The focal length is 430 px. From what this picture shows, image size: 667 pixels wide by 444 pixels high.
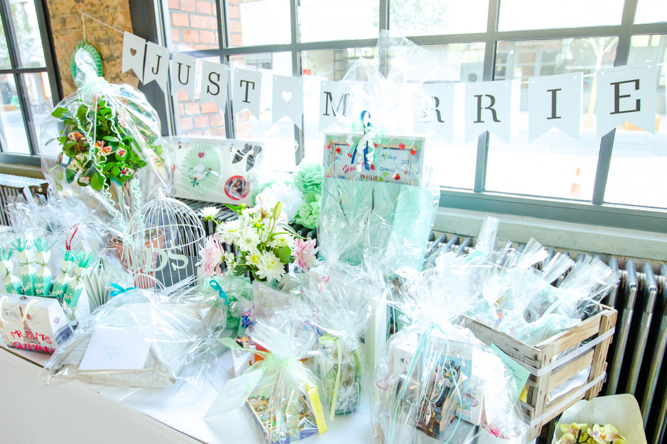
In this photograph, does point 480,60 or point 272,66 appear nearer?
point 480,60

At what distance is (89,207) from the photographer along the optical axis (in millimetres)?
1753

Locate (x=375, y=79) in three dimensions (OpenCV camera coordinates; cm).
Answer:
(12, -42, 128)

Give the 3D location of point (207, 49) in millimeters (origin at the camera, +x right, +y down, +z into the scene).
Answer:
(-597, -814, 2056)

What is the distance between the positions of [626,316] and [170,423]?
1.21m

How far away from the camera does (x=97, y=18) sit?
2.17m

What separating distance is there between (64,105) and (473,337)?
1.47 meters

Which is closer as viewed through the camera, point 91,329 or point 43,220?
point 91,329

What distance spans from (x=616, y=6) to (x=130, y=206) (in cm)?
174

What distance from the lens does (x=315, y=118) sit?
5.69 feet

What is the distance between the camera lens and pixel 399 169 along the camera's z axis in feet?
4.02

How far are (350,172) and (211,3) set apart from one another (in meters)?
1.42

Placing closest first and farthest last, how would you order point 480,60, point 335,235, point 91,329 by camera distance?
point 91,329 < point 335,235 < point 480,60

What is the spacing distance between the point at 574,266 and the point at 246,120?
5.22 feet

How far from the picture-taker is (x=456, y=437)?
0.76 m

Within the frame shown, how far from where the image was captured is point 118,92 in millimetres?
1484

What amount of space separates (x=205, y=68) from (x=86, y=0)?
0.89m

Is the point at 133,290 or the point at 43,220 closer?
the point at 133,290

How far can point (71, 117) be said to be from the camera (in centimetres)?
137

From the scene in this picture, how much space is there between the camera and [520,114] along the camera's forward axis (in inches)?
60.4

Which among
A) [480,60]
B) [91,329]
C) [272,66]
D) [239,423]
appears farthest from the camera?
[272,66]

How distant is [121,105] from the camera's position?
56.2 inches

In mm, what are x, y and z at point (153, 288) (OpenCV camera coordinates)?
(-570, 210, 1343)
